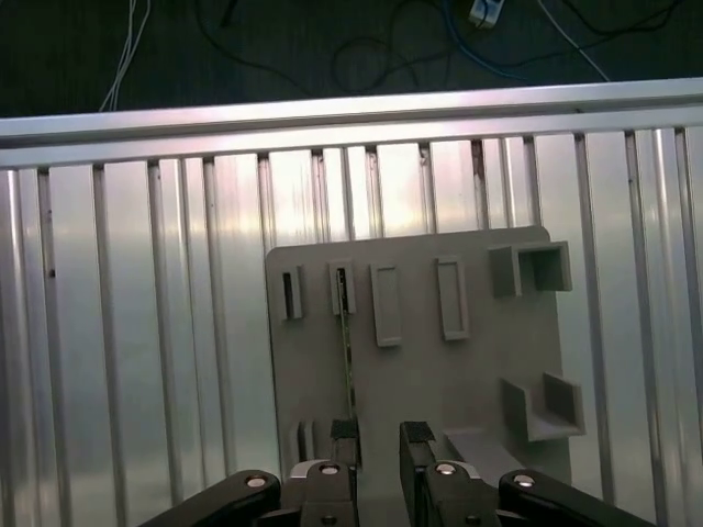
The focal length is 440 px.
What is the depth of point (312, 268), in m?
0.310
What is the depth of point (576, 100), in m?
0.326
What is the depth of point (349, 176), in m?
0.321
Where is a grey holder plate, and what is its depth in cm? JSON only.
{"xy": [455, 326], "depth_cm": 30.4}
